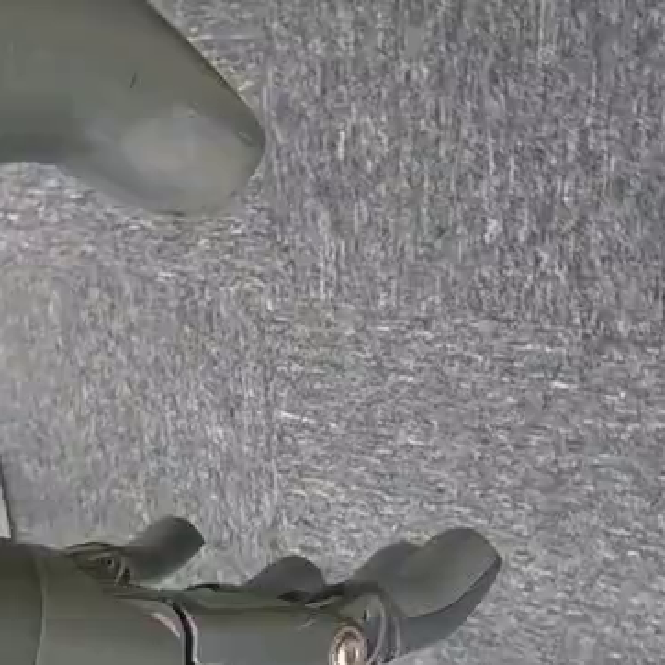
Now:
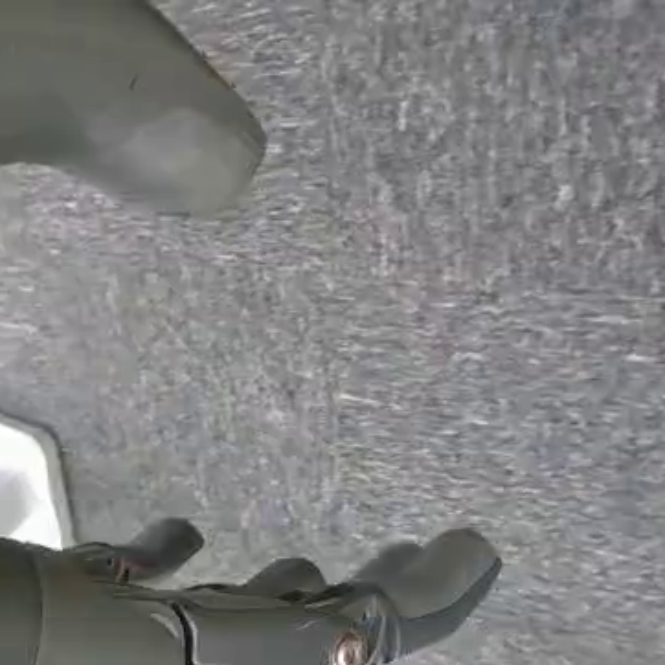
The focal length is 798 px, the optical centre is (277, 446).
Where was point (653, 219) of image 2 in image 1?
[575, 254]
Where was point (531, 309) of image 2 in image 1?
[462, 335]
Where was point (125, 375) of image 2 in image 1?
[66, 388]
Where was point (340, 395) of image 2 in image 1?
[280, 413]
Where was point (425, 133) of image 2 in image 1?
[362, 163]
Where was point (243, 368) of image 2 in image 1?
[184, 384]
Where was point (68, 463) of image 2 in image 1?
[8, 474]
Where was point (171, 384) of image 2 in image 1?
[112, 398]
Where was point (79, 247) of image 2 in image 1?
[20, 259]
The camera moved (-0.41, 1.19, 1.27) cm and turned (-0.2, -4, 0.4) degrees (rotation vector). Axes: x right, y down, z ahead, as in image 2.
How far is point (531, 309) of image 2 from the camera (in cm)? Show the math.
Match in image 1: (462, 335)
Lens distortion: small
Corrected for the turn = (462, 335) rotated by (0.2, 4, -0.4) degrees = (521, 329)
Shift in y = 329 - 309 = 20 px
Pixels from centre = 329 - 446 = -117 px
Depth = (focal length * move down - pixels from centre * move ahead) / shift = (798 * 1.19 - (-117) * 1.27) / 20 = (949.62 - (-148.59)) / 20 = 1098.21 / 20 = 54.9 cm
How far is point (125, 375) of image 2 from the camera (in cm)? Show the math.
Match in image 1: (66, 388)
Lens distortion: small
Corrected for the turn = (66, 388) rotated by (0.2, 4, -0.4) degrees = (124, 387)
Shift in y = 387 - 375 = 12 px
Pixels from centre = 387 - 446 = -59 px
Depth = (focal length * move down - pixels from centre * move ahead) / shift = (798 * 1.19 - (-59) * 1.27) / 12 = (949.62 - (-74.93)) / 12 = 1024.55 / 12 = 85.4 cm
